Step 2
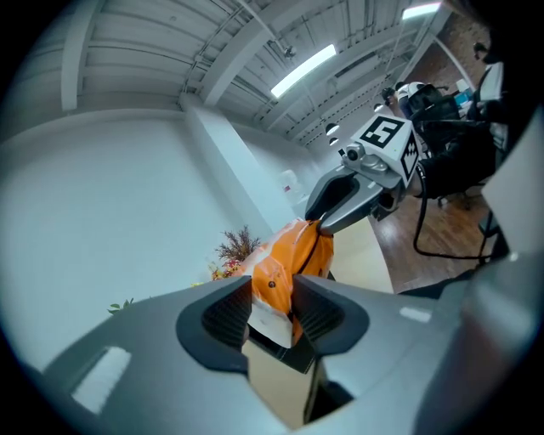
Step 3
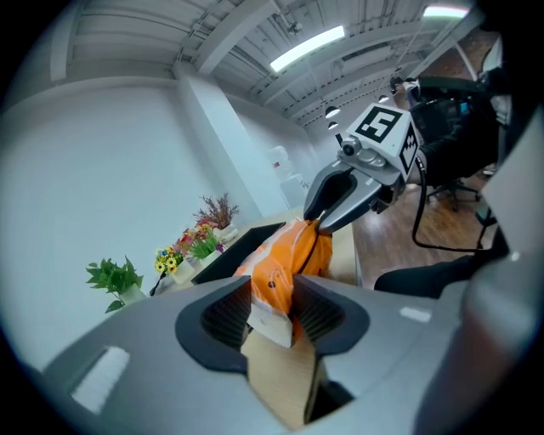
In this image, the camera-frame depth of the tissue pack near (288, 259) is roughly 5 inches.
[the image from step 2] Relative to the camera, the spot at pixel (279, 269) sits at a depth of 4 inches.
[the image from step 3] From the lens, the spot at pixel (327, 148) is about 190 inches away.
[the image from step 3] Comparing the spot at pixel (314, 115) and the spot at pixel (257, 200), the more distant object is the spot at pixel (314, 115).
